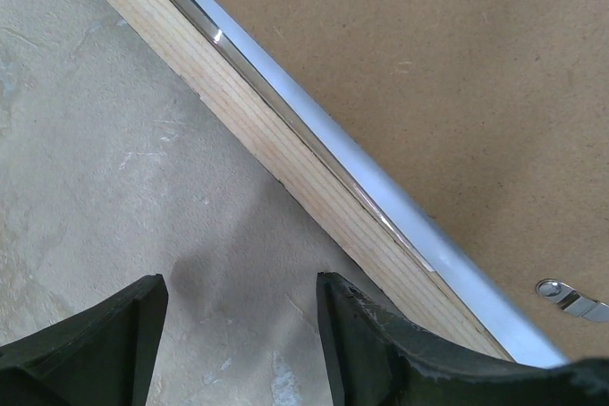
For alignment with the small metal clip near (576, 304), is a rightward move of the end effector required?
yes
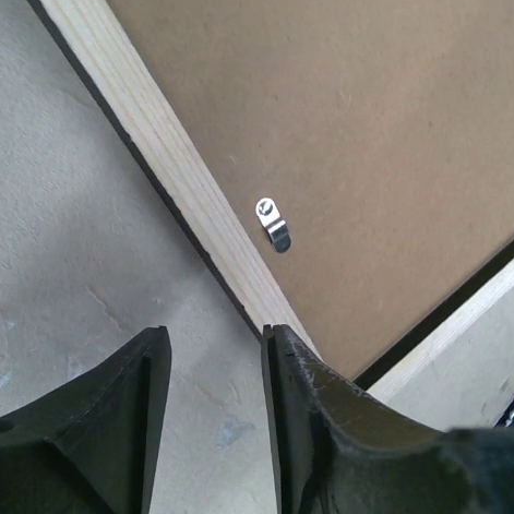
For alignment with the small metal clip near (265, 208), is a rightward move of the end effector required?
yes
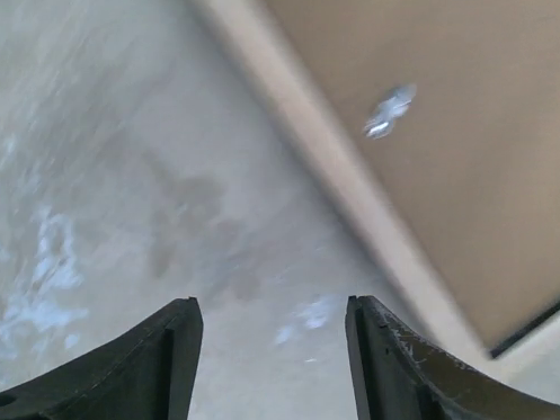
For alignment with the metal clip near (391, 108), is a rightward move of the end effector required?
yes
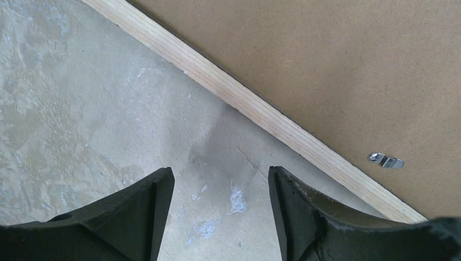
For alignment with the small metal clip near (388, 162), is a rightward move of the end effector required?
yes
